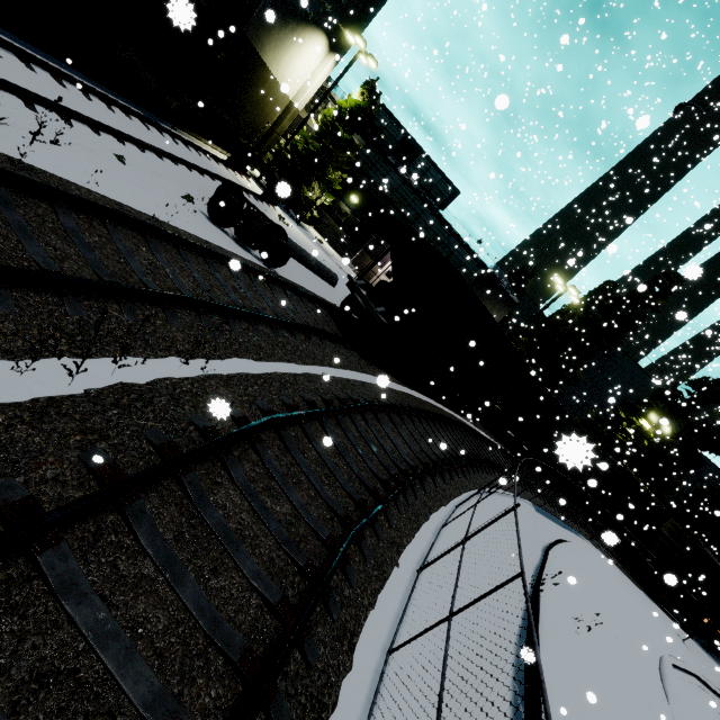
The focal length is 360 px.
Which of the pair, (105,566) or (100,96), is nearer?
(105,566)

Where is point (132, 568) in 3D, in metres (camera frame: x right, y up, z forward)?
(-1.92, -1.76, 3.03)

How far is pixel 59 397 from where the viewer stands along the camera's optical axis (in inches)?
145

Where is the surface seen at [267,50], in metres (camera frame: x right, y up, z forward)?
(-4.69, 15.67, 18.20)

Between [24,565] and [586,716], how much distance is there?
9674 mm

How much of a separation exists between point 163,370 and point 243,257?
6.95 meters

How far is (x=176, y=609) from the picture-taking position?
121 inches

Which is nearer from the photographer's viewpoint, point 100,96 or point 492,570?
point 492,570

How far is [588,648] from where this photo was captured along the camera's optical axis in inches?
375

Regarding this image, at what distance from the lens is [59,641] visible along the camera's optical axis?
2.42 metres

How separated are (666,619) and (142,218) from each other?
35.9 m

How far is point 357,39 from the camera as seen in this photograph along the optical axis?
20.6m

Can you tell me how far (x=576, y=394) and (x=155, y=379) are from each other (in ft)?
141

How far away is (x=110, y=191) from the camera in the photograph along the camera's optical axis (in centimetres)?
762

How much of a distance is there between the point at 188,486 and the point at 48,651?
163 cm

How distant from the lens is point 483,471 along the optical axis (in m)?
14.4

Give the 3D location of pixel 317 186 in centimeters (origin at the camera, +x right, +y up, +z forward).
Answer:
(-283, 1168, 2419)

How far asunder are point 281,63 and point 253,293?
18080 mm

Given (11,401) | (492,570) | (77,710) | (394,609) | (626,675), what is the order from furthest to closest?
(626,675) > (492,570) > (394,609) > (11,401) > (77,710)

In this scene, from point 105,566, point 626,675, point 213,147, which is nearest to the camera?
point 105,566

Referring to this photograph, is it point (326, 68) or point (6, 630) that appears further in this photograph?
point (326, 68)

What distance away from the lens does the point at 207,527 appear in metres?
3.81

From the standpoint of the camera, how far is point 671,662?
15.8 m
